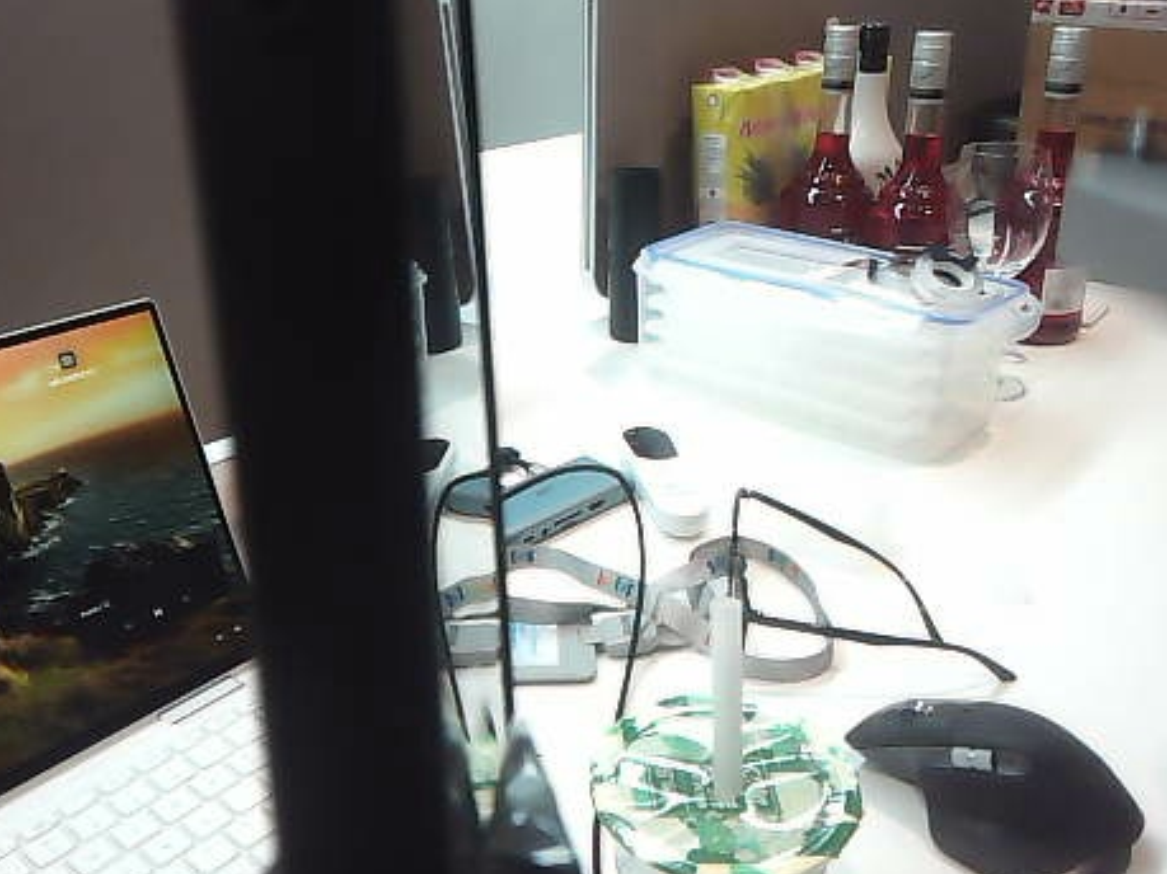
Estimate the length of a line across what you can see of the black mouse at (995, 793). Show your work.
Actual size ≈ 7.2 cm
Edges: (940, 848), (1061, 728)
Size in pixels = √((1061 − 940)² + (848 − 728)²) = 170 px
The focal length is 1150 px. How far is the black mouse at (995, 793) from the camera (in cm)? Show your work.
Depth = focal length × actual size / size in pixels = 1150 × 7.2 / 170 = 48.7 cm
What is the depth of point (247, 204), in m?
0.066
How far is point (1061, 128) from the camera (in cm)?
104.1
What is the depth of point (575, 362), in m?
1.024
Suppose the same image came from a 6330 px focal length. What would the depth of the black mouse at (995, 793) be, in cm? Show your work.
Depth = focal length × actual size / size in pixels = 6330 × 7.2 / 170 = 268.1 cm
